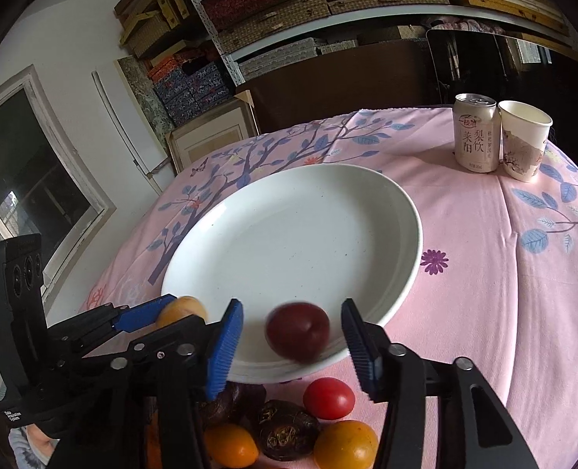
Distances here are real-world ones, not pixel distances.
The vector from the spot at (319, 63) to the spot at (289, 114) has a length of 30.0 centimetres.
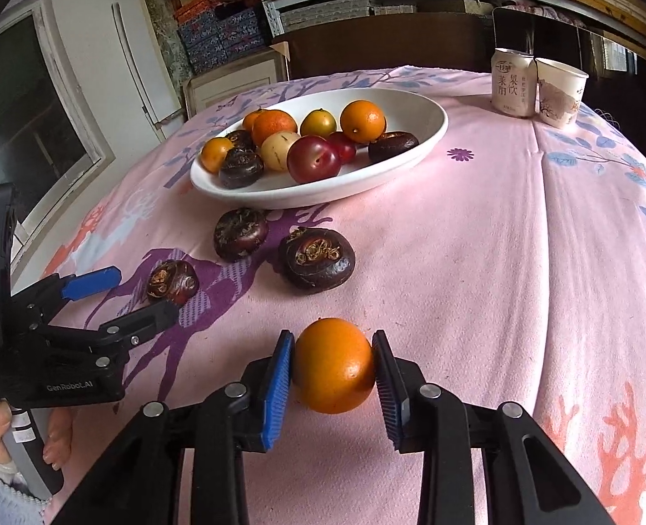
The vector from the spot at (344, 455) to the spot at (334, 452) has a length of 0.4 centimetres.
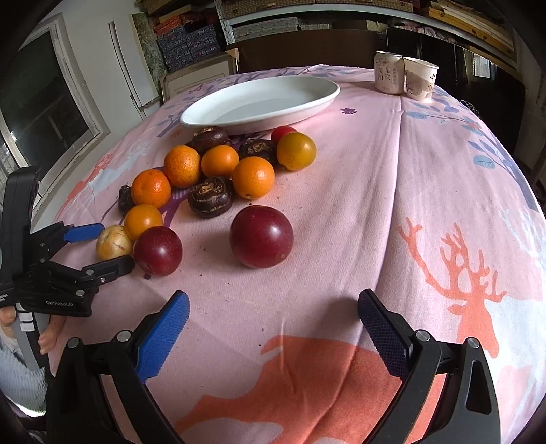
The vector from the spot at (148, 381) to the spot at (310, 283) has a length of 13.2 centimetres.
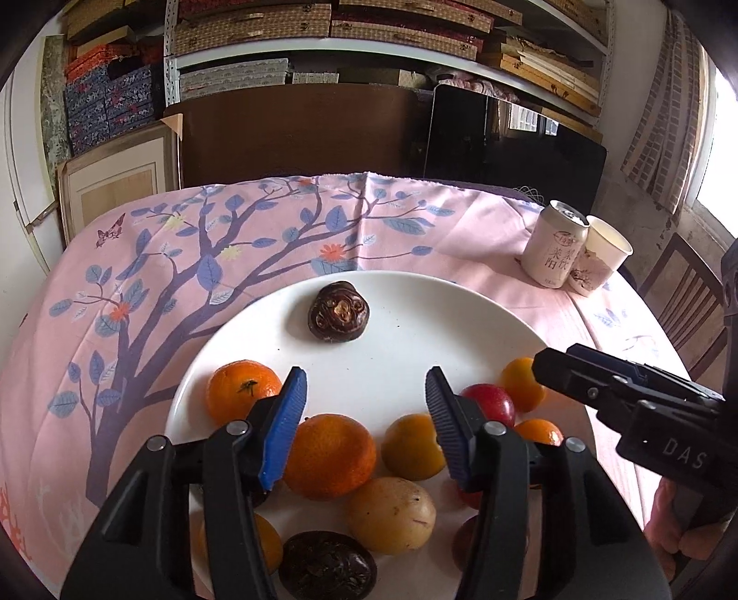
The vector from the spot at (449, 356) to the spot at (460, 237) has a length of 18.7 centimetres.
